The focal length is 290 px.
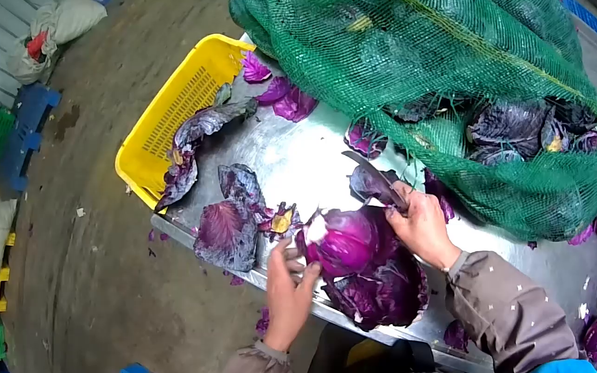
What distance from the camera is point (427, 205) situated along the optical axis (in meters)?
0.315

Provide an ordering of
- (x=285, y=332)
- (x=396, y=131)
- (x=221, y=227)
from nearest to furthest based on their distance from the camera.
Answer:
(x=285, y=332), (x=396, y=131), (x=221, y=227)

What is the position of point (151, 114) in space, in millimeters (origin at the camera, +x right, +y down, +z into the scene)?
(-507, -258, 869)

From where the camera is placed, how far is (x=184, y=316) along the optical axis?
4.129 feet

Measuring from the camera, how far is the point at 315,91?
16.79 inches

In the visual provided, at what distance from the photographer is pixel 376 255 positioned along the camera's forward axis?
391mm

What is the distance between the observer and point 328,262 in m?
0.370

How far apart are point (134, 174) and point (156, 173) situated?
96 mm

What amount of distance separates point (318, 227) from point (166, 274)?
1.240m

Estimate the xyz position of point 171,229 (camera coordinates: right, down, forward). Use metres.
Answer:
(-0.235, 0.075, 0.483)

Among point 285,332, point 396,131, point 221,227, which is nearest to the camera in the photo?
point 285,332

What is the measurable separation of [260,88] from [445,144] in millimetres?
377

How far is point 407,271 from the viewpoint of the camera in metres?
0.403

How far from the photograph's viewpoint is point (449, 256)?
0.293 metres

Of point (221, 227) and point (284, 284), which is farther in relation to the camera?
point (221, 227)

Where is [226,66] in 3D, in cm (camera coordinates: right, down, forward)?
(-30.2, -50.6, 109.6)

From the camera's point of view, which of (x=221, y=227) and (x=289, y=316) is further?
(x=221, y=227)

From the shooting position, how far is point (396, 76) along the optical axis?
1.342 ft

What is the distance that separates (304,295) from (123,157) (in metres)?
0.826

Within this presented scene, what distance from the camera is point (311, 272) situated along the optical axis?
0.356 metres

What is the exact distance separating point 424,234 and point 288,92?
36.1cm

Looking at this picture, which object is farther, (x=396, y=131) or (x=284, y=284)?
(x=396, y=131)

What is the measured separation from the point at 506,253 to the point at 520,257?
3.3cm
